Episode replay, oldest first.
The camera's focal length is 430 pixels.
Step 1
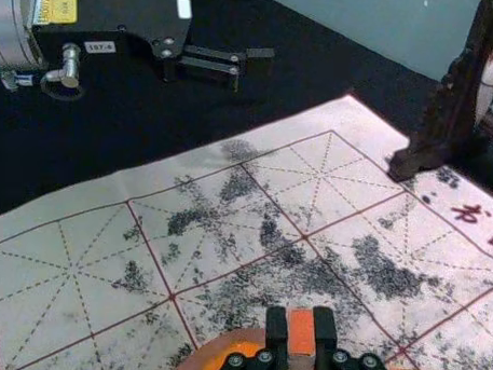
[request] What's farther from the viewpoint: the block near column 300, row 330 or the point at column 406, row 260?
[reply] point at column 406, row 260
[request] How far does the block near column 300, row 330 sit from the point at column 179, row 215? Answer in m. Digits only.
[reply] 0.184
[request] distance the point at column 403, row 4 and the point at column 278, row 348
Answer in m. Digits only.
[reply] 0.446
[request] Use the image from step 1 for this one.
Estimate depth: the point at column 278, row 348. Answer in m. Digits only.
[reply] 0.151
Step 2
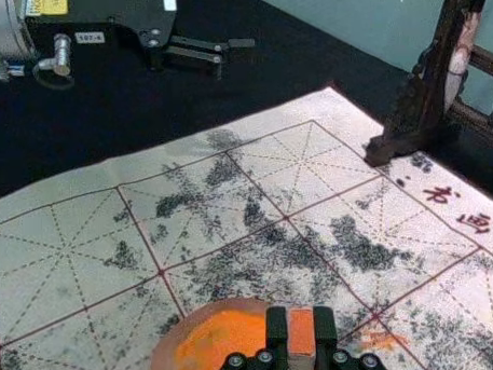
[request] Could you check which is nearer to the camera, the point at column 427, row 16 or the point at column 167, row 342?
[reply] point at column 167, row 342
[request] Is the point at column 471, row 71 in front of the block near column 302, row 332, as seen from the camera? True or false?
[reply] false
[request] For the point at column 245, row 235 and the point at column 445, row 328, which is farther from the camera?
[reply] point at column 245, row 235
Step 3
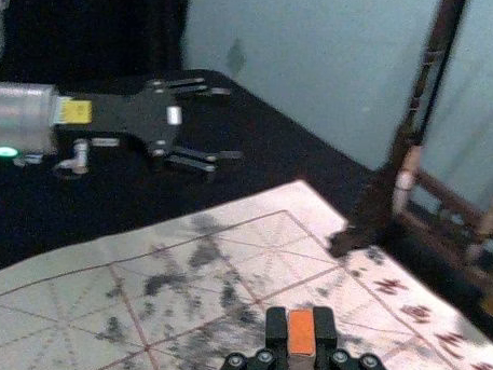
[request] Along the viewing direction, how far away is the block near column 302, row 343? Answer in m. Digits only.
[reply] 0.142
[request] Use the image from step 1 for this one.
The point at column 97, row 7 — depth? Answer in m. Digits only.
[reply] 0.276
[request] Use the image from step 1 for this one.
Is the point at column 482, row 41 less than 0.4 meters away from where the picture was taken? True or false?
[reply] true
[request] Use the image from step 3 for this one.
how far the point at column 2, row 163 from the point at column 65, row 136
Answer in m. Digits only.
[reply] 0.228
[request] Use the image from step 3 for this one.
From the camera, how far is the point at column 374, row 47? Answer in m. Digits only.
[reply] 0.521
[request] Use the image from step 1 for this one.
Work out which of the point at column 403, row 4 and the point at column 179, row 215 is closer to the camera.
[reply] point at column 179, row 215
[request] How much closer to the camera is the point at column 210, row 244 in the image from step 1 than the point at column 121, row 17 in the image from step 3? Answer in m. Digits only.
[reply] 0.579
